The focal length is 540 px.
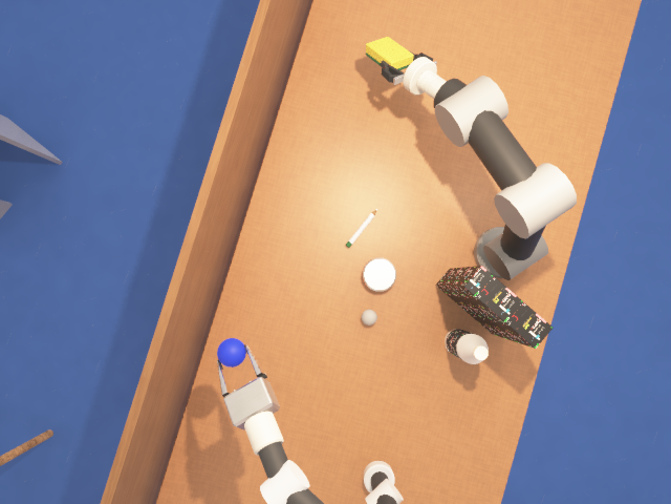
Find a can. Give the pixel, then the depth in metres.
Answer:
(379, 274), 1.351 metres

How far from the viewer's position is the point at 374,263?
1352mm

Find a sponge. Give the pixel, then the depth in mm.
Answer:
(389, 53), 1213 mm

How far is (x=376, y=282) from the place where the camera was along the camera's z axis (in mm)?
1350

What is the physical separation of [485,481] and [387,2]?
4.115ft

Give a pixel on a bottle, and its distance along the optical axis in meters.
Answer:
[467, 345], 1.211 meters

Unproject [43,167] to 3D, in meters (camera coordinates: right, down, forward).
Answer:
(-1.107, -0.320, 2.055)

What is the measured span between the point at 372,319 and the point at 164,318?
51.1 cm

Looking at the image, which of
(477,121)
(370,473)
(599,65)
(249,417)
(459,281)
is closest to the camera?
(249,417)

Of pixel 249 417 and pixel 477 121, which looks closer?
pixel 249 417

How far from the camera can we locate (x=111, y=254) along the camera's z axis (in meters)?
2.04

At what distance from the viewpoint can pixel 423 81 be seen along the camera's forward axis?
1148mm

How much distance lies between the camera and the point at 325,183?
139.5 centimetres

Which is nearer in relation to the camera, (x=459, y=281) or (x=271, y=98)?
(x=459, y=281)

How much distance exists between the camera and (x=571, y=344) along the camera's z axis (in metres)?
2.05

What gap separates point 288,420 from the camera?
4.478 feet

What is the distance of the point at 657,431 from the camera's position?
204.2 cm

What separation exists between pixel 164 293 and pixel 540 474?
5.130 ft

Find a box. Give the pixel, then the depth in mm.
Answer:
(494, 306), 1094 mm

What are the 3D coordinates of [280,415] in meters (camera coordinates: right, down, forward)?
(-0.139, 0.410, 1.365)

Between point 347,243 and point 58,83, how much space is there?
1434 mm
